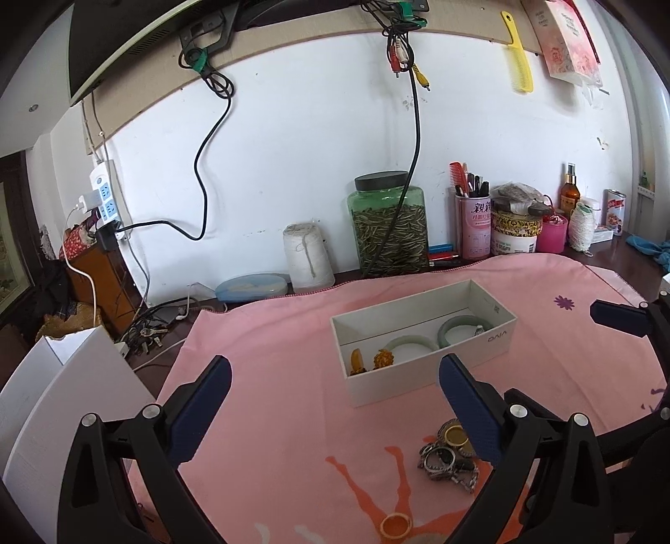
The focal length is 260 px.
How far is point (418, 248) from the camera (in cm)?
37.7
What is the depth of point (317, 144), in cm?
38.0
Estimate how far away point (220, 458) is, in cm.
19.1
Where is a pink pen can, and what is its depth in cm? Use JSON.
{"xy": [473, 212], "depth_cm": 37.2}
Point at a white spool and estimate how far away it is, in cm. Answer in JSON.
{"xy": [310, 270], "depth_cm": 40.8}
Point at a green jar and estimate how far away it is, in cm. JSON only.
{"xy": [373, 204], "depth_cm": 35.9}
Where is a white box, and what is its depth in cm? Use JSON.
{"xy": [366, 329], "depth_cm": 30.1}
